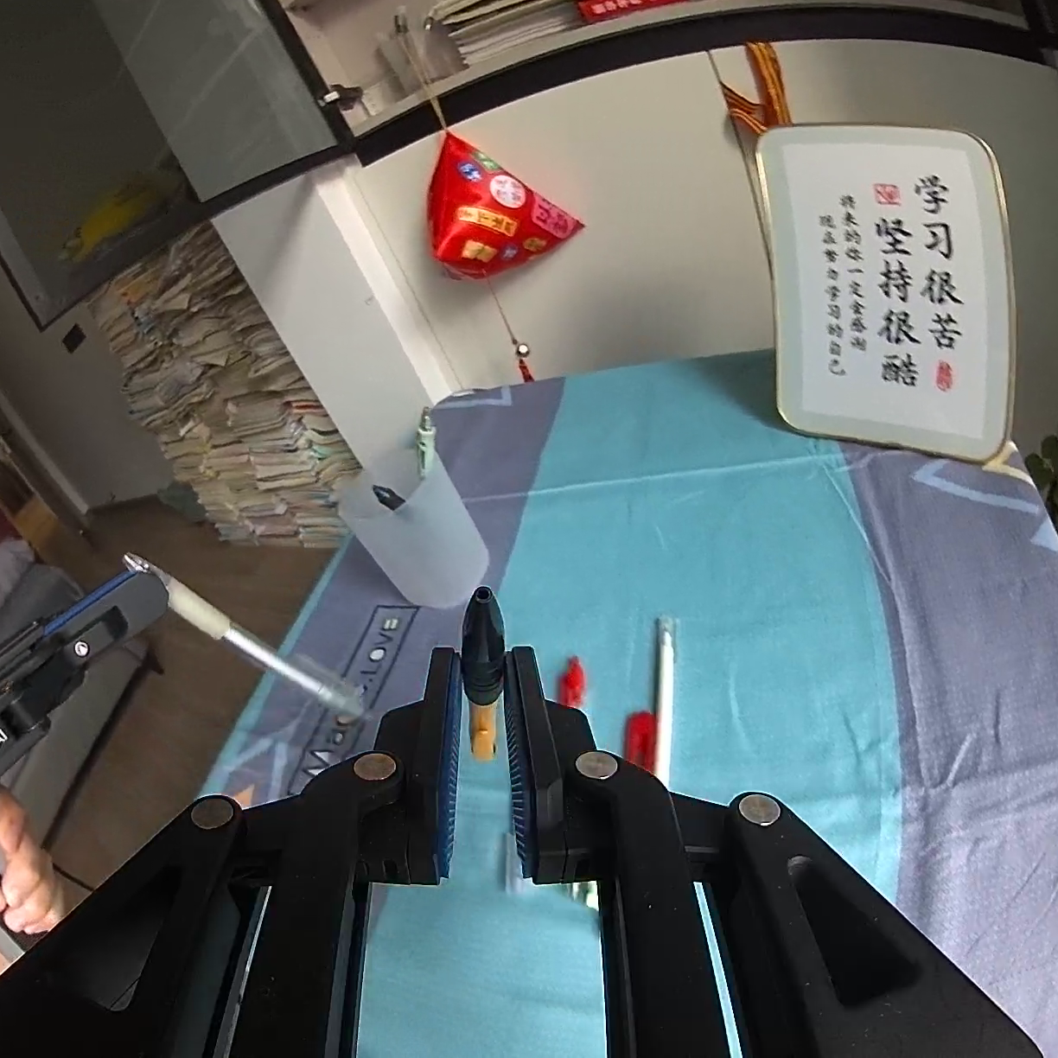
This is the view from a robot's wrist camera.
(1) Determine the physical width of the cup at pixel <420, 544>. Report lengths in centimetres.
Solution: 7.2 cm
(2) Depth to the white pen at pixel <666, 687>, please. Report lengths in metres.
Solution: 0.260 m
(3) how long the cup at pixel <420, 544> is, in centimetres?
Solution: 12.0 cm
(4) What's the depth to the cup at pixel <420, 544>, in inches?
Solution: 13.4 in
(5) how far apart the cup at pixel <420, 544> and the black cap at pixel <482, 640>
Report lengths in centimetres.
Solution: 22.5 cm
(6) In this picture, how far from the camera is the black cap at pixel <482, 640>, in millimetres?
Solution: 120 mm
